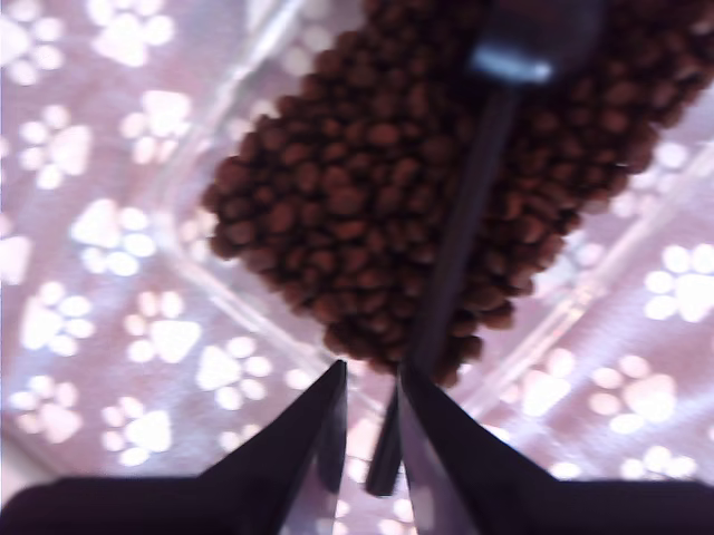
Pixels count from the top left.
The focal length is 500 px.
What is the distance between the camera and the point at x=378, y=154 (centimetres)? The camera is 15.3 centimeters from the point at x=378, y=154.
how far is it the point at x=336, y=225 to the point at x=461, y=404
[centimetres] Estimated: 10.5 centimeters.
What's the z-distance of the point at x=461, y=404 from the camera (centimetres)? 21.4 centimeters.
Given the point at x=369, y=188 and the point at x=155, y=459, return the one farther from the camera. The more distant is the point at x=155, y=459.
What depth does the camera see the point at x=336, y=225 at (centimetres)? Its depth is about 15.4 centimeters.
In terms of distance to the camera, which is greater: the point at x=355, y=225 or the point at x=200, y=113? My answer is the point at x=200, y=113.
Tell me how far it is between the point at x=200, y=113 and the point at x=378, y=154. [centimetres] roughly 8.6 centimeters
